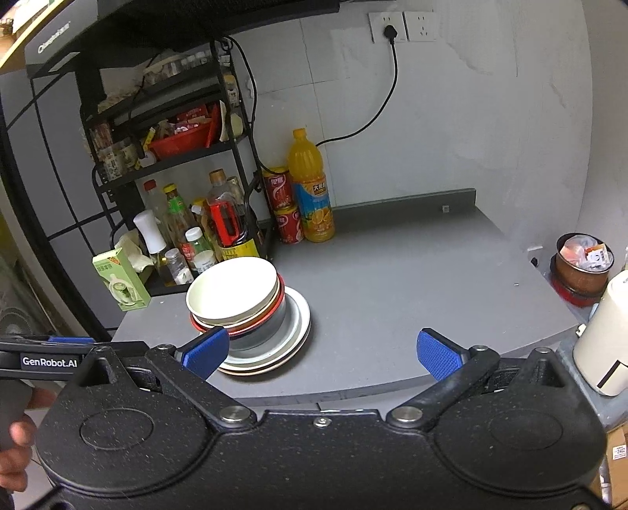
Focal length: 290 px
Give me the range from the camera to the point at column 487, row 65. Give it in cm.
About 53.7 centimeters.

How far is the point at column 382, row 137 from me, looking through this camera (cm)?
I'd estimate 66.4 centimeters.

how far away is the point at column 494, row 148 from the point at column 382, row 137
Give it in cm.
I get 33.4 centimeters.

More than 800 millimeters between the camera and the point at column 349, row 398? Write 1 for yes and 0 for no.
0

